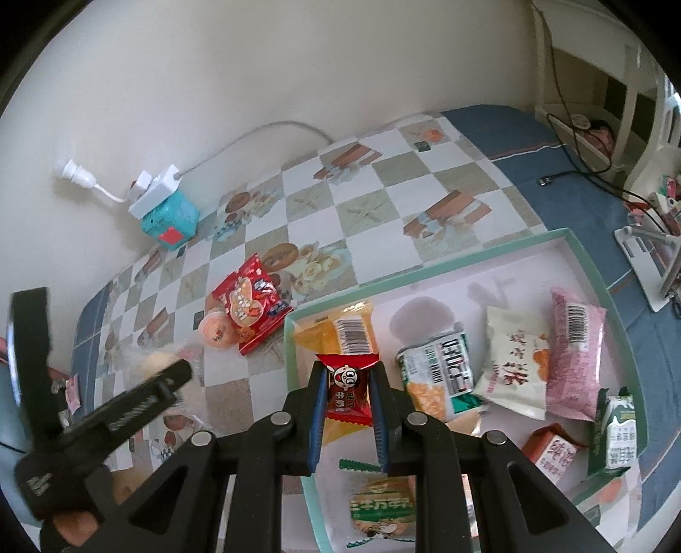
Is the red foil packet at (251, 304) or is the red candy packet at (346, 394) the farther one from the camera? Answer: The farther one is the red foil packet.
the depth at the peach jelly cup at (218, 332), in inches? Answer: That's 10.0 in.
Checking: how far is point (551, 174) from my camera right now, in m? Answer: Around 0.241 m.
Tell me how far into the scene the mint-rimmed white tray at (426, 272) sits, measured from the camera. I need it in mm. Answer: 212 mm.
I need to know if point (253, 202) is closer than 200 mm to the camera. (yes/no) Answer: No
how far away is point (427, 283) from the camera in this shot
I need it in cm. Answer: Roughly 22.4 cm.
